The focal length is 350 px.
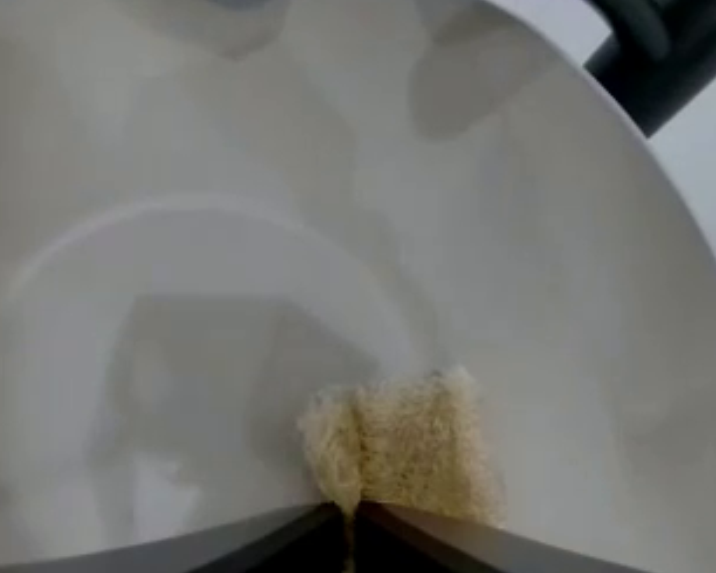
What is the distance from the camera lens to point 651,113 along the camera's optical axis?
0.338 ft

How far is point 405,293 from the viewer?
0.125m

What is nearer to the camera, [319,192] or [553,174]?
[553,174]

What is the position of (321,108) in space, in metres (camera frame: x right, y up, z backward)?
(-0.013, 0.067, -0.127)

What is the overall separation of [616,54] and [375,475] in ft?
0.561

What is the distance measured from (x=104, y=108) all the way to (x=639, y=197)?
0.600ft

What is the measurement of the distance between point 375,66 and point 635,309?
116mm

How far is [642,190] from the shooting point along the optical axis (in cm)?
8.5

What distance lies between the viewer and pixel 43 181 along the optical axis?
0.110m

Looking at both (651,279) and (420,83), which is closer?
(651,279)

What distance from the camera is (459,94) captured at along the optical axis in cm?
11.4

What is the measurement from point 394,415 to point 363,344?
1.06 inches

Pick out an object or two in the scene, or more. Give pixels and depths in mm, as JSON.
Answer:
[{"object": "yellow sponge", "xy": [405, 436], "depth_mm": 116}]

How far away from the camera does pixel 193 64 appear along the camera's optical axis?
0.116 meters

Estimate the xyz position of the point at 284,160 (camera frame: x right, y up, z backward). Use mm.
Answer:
(-27, 47, -127)

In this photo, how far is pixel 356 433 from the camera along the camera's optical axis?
0.374ft

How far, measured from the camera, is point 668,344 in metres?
0.078

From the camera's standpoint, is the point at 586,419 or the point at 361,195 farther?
the point at 361,195
